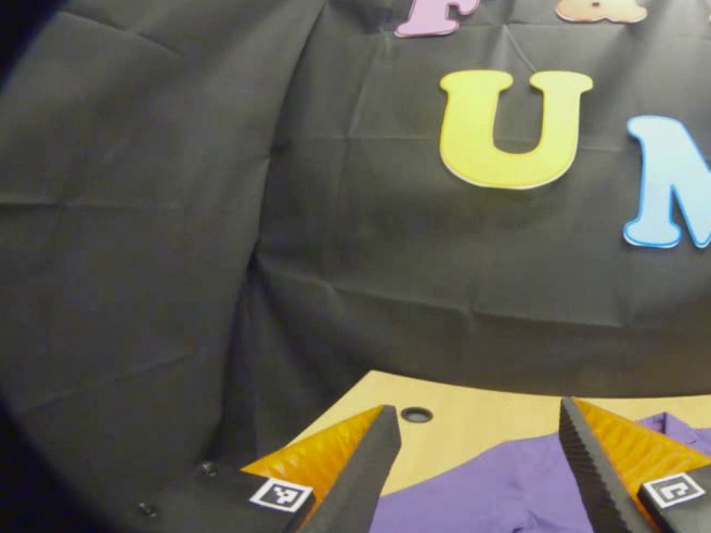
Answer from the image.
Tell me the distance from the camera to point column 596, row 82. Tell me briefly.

Around 51.7cm.

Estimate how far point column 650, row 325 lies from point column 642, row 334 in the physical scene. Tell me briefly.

Around 2.8cm, point to point.

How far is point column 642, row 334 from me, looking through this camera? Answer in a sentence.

That's 50.2cm.

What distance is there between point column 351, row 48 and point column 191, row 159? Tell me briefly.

Straight line: 56.3cm.

